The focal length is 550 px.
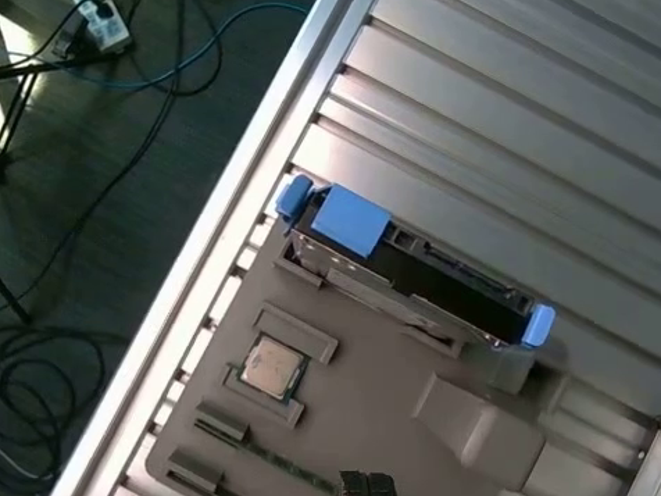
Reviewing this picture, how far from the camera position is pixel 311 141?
38.7 cm

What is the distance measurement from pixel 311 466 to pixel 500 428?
0.168 meters

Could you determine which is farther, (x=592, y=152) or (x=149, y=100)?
(x=149, y=100)

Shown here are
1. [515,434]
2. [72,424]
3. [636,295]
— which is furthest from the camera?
[72,424]

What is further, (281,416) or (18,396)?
(18,396)

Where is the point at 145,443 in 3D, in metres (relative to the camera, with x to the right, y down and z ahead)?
(-0.125, 0.132, 0.361)

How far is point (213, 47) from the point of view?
49.59 inches

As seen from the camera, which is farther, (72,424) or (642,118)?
(72,424)

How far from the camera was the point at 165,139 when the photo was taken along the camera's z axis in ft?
4.048

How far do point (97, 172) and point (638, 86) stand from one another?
1.105m

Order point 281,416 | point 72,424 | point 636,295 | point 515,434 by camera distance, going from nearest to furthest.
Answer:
1. point 515,434
2. point 281,416
3. point 636,295
4. point 72,424

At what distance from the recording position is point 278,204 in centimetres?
22.0

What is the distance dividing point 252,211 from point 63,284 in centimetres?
97.7

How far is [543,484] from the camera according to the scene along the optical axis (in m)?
0.364

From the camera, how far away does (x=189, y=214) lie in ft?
3.985

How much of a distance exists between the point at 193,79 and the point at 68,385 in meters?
0.730

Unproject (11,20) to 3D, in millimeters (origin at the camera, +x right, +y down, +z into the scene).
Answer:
(-711, -507, 1245)

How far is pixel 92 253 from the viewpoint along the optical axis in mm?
1202

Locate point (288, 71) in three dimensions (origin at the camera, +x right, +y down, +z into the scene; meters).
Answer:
(-0.030, -0.123, 0.392)

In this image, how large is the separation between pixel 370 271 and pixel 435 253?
2.8 cm

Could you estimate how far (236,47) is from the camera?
126.1 centimetres

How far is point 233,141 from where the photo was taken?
1236 millimetres

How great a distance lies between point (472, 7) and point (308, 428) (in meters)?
0.316
